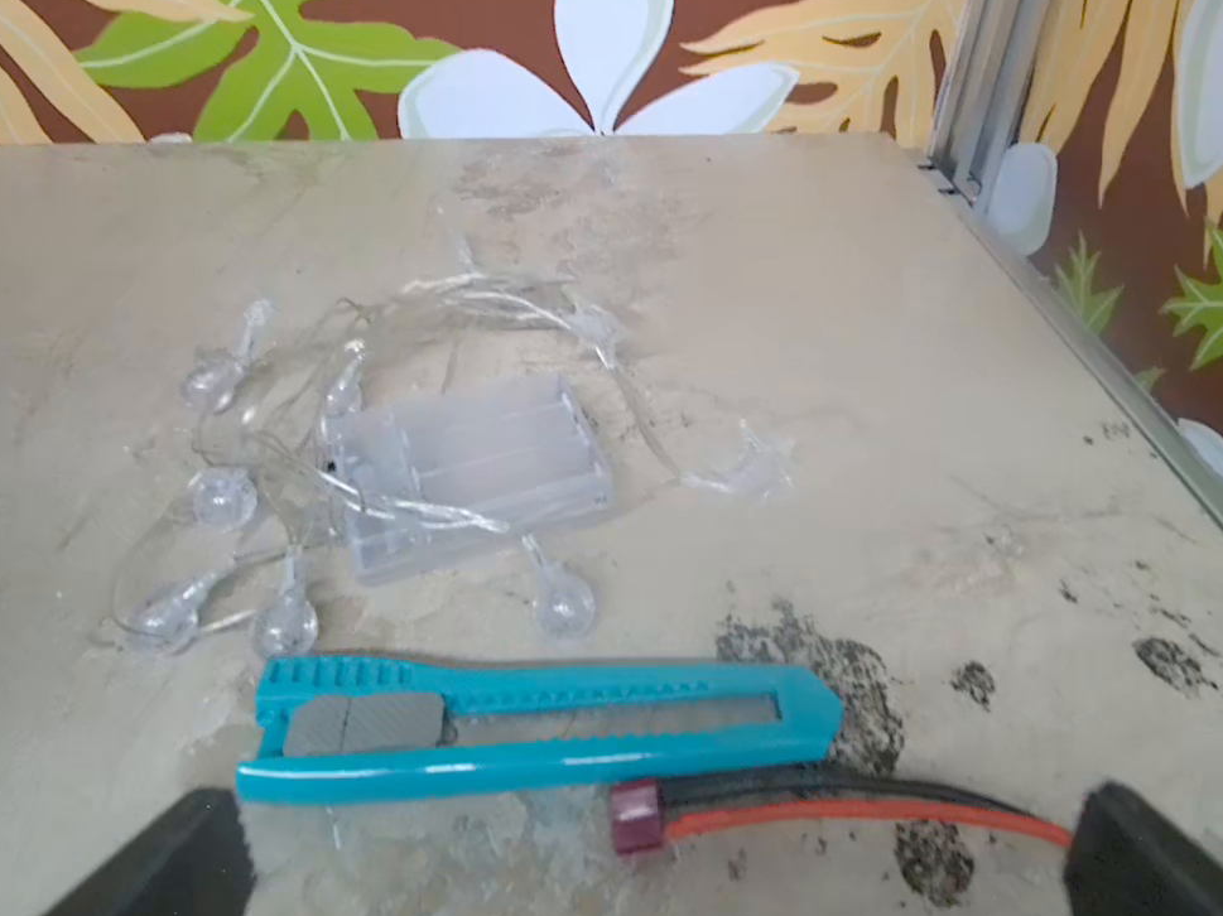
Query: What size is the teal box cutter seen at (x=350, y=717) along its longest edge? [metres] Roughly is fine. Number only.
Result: 0.14
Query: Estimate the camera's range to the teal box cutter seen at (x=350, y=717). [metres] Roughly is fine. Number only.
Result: 0.20
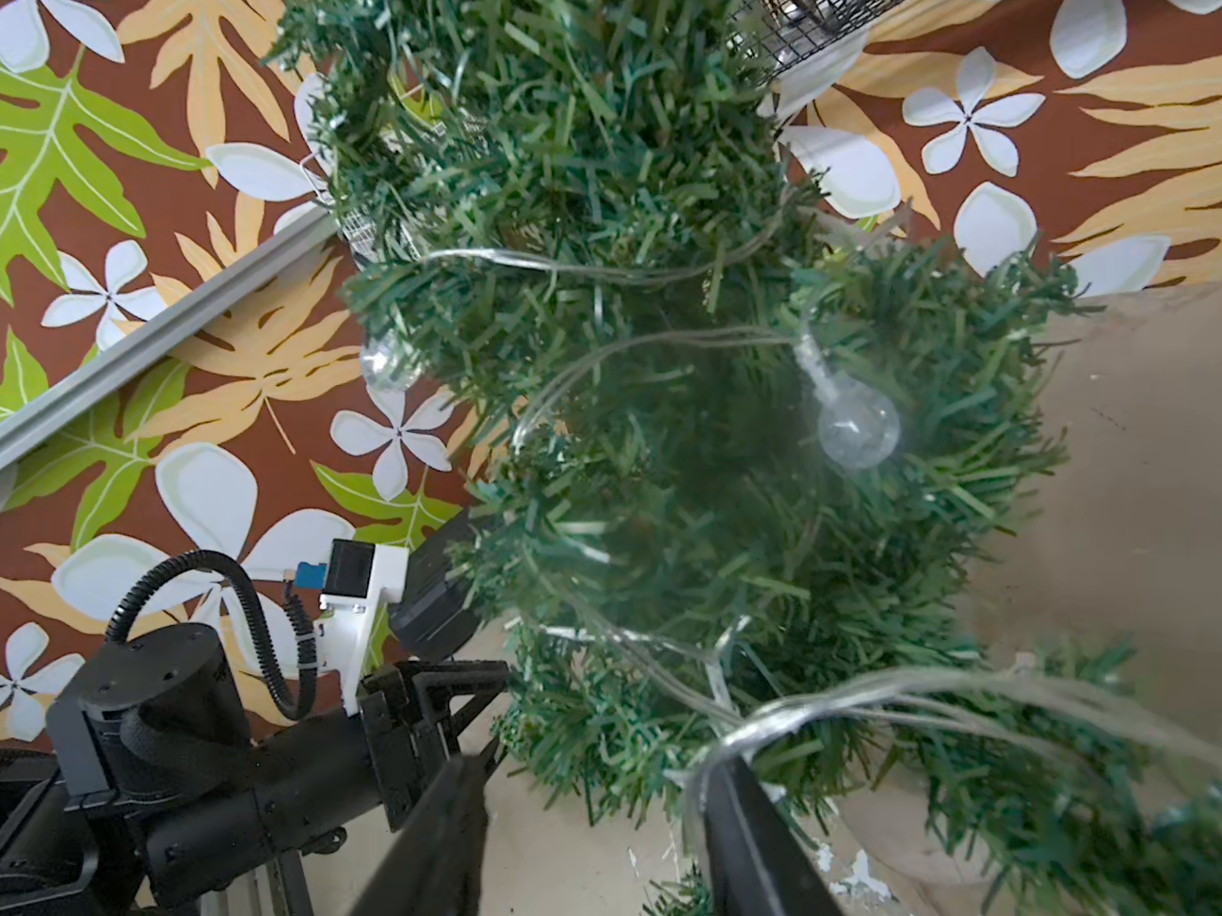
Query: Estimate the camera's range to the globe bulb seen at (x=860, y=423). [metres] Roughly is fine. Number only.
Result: 0.14
